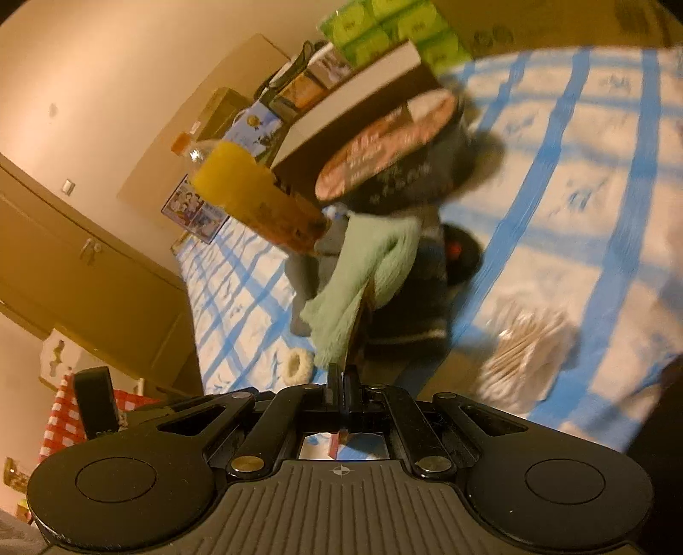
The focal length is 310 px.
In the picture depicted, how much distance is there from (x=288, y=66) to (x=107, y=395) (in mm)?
1737

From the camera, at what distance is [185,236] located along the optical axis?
158.6cm

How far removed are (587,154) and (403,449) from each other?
333 millimetres

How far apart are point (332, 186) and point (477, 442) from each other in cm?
34.0

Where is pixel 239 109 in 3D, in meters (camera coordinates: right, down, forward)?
(-0.496, -0.908, 1.319)

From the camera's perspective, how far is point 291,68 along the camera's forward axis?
1.332 meters

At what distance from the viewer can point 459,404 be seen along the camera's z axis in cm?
8.3

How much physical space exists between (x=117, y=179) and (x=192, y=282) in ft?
3.782

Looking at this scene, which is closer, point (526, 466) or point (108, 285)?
point (526, 466)

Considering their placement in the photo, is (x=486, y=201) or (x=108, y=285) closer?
(x=486, y=201)

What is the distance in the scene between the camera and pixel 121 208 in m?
1.522

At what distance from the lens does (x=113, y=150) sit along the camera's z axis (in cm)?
137.0

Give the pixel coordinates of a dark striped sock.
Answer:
[414,308]

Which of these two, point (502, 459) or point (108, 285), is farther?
point (108, 285)

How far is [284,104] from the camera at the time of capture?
853mm

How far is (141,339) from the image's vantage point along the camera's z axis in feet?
5.902

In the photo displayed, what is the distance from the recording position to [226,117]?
1427 mm

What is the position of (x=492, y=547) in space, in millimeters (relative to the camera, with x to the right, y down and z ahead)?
(23, 39, 33)
